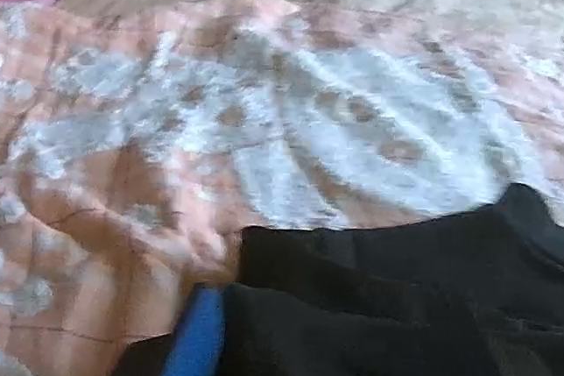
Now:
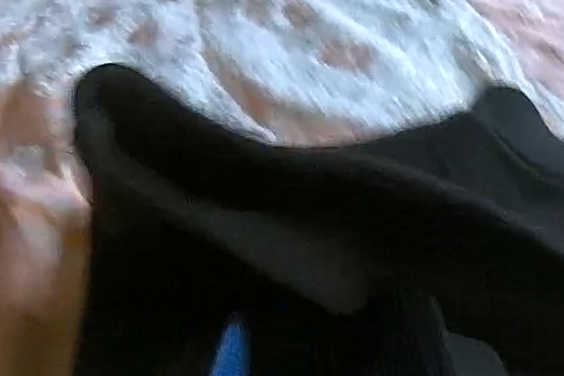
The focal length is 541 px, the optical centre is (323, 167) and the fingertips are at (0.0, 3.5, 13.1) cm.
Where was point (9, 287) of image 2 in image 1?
[142, 318]
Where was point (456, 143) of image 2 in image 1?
[482, 231]
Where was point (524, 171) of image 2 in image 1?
[534, 256]
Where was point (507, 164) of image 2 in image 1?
[521, 250]
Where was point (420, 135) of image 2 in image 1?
[455, 222]
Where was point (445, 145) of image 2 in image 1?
[474, 232]
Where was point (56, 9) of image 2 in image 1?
[148, 80]
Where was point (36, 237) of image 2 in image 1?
[164, 281]
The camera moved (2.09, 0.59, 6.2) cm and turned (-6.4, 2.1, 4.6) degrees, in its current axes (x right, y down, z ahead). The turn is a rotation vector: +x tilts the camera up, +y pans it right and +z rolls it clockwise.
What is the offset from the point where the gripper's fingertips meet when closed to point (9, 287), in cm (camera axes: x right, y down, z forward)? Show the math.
Match in image 1: (142, 318)
Lens distortion: too large to triangulate
Depth by eye ~ 14.5 cm
Right of the camera ~ -9.8 cm
Down from the camera ~ 3.8 cm
Offset = (right, down, depth) - fingertips = (-9.8, 3.8, 14.5) - (0.0, 3.5, 13.1) = (-9.8, 0.3, 1.4) cm
Would closing now pinch that exact spot? no
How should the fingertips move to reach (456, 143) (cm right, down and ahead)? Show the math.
Match in image 1: (482, 231)
Lens distortion: too large to triangulate
Depth by eye ~ 20.4 cm
Right of the camera = (x - centre x) * depth / focal length = (456 - 323) * 20.4 / 541 = 5.0 cm
Down from the camera = (y - centre y) * depth / focal length = (143 - 167) * 20.4 / 541 = -0.9 cm
Offset = (right, down, depth) - fingertips = (5.0, -0.9, 20.4) - (0.0, 3.5, 13.1) = (5.0, -4.4, 7.3) cm
Would closing now pinch that exact spot? no
